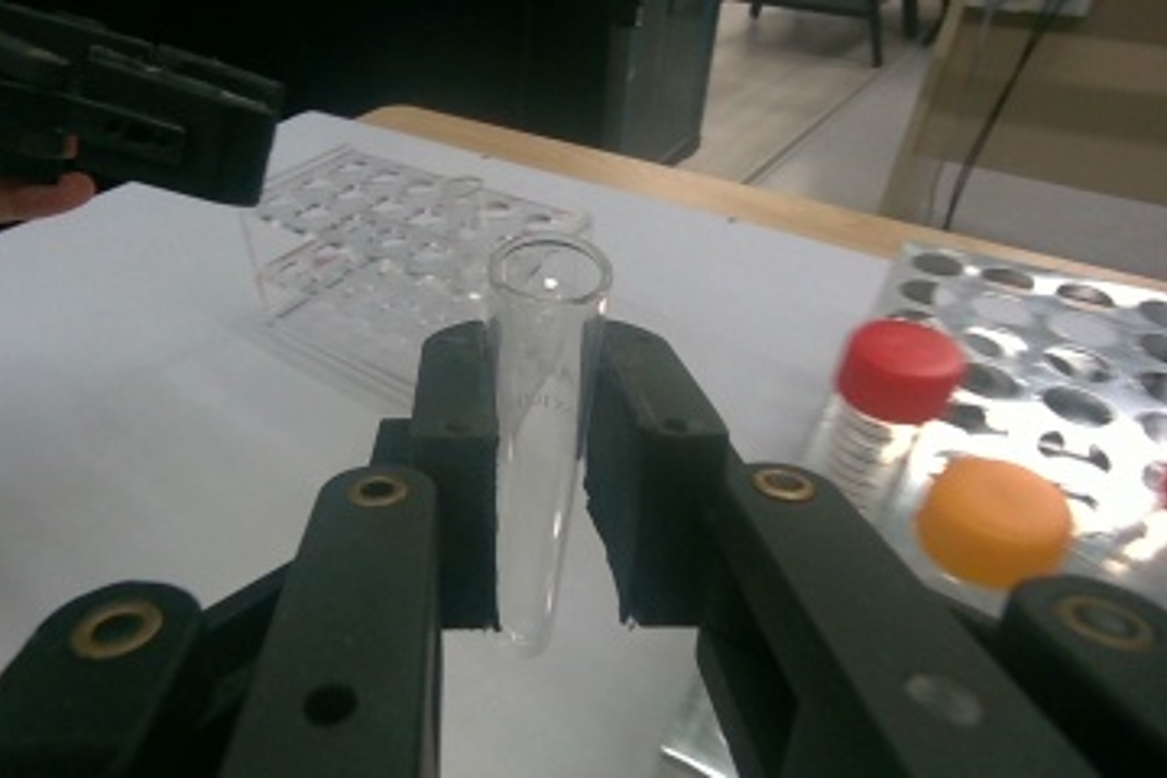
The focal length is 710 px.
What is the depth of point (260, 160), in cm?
16.4
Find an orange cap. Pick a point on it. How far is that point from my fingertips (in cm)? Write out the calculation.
Where the fingertips would meet: at (544, 429), depth ≈ 11.2 cm
Orange cap: at (993, 520), depth ≈ 11.0 cm
Forward = object depth − fingertip depth = 11.0 − 11.2 = -0.2 cm
Right of the fingertips ≈ 7.0 cm
Down from the fingertips ≈ 1.4 cm
Straight-line distance = √(forward² + right² + down²) = √((-0.2)² + 7.0² + 1.4²) = 7.1 cm
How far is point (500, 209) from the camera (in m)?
0.327
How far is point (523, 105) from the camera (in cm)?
148.8
